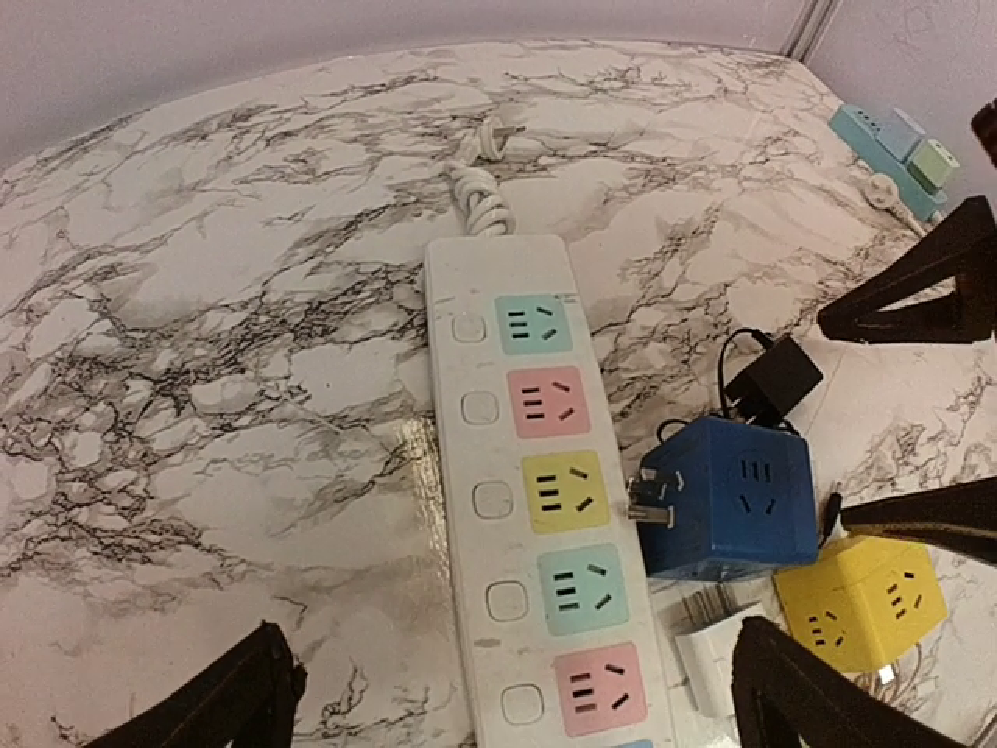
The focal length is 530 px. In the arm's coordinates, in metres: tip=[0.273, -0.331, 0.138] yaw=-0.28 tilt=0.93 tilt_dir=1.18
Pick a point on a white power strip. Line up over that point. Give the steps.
White power strip: at (558, 639)
Where the gripper would land: (477, 651)
Error right in the image ≈ 0.031 m
Error up in the image ≈ 0.004 m
Image right, in the arm's axes = (cos(yaw), sin(yaw)) = (cos(-0.28), sin(-0.28)) = (0.961, -0.276)
Image up, in the arm's axes = (-sin(yaw), cos(yaw)) = (0.276, 0.961)
Move = error right * image right + error up * image up = 0.031 * (0.961, -0.276) + 0.004 * (0.276, 0.961) = (0.031, -0.005) m
Target = tip + move = (0.273, -0.331) + (0.031, -0.005) = (0.304, -0.336) m
Length of the move = sqrt(0.031^2 + (-0.005)^2) = 0.031 m
Lined up before moving (within 0.02 m)? 0.031 >= 0.02, so no
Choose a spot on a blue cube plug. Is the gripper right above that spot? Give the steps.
Blue cube plug: at (732, 483)
Where the gripper would land: (477, 651)
Error right in the image ≈ 0.097 m
Error up in the image ≈ 0.057 m
Image right, in the arm's axes = (cos(yaw), sin(yaw)) = (cos(-0.28), sin(-0.28)) = (0.961, -0.276)
Image up, in the arm's axes = (-sin(yaw), cos(yaw)) = (0.276, 0.961)
Move = error right * image right + error up * image up = 0.097 * (0.961, -0.276) + 0.057 * (0.276, 0.961) = (0.109, 0.028) m
Target = tip + move = (0.273, -0.331) + (0.109, 0.028) = (0.382, -0.303) m
Length of the move = sqrt(0.109^2 + 0.028^2) = 0.113 m
Lined up (within 0.02 m)? 0.113 >= 0.02, so no
